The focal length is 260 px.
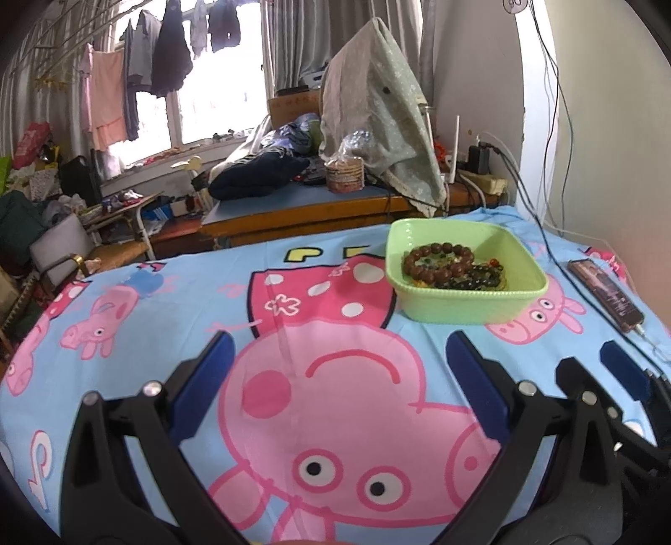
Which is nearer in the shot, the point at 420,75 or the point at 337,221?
the point at 337,221

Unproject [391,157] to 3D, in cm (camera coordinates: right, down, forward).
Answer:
(10.1, -21.0, 46.7)

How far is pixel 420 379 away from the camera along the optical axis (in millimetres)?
190

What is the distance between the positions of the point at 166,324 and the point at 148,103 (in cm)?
202.5

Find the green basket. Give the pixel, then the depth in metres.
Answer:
(470, 302), 0.206 metres

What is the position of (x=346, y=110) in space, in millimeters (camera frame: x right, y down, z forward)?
(19, -412, 601)

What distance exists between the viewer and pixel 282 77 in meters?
1.293

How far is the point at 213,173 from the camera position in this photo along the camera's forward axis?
101.3cm

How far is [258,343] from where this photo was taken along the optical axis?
0.236m

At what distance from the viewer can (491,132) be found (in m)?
0.497

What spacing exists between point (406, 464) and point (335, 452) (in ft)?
0.161

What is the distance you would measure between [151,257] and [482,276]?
66.86 inches

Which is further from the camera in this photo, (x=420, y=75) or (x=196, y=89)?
(x=196, y=89)

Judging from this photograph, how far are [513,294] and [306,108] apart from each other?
4.629 ft

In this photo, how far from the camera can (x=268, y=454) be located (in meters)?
0.141

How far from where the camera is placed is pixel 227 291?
0.317m

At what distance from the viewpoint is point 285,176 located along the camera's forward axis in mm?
594

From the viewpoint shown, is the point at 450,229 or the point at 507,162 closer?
the point at 450,229
